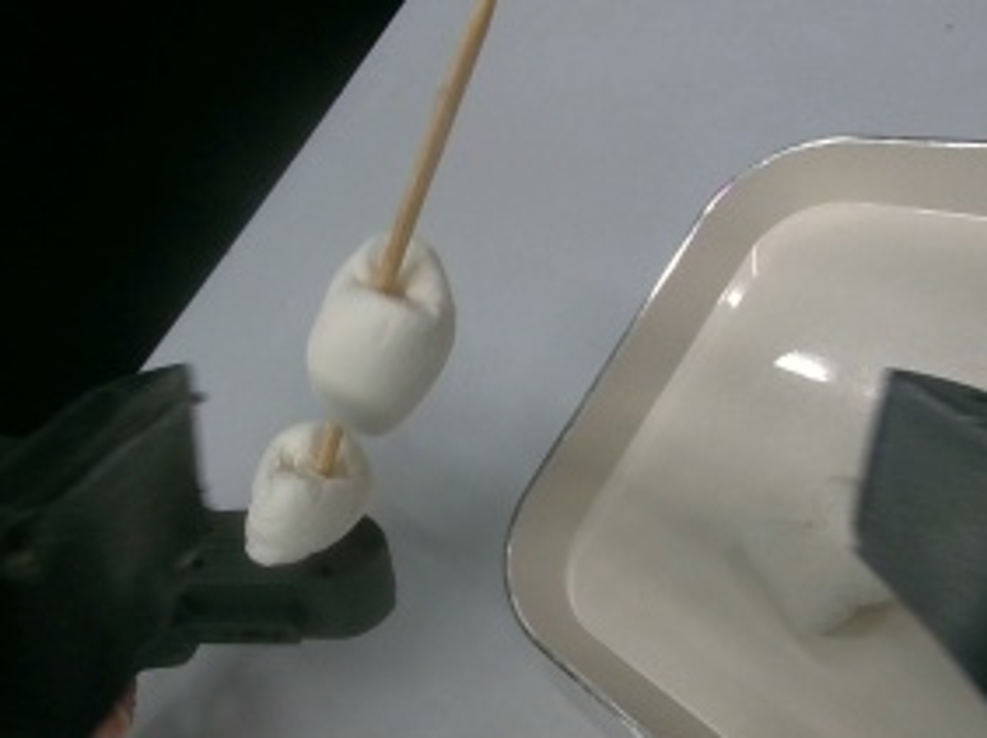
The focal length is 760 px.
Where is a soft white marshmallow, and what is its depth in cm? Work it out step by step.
Position in the image: (306, 512)
Edge pixels: (253, 487), (366, 510)
Size in pixels = sqrt((366 - 253)^2 + (510 - 487)^2) = 115 px
Actual size: about 2.1 cm
Depth = focal length * actual size / size in pixels = 760 * 2.1 / 115 = 13.9 cm
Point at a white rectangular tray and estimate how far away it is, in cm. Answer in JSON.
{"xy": [974, 264], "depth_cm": 17.6}
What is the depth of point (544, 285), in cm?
27.2
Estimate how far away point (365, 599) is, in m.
0.155
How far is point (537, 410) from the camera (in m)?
0.245
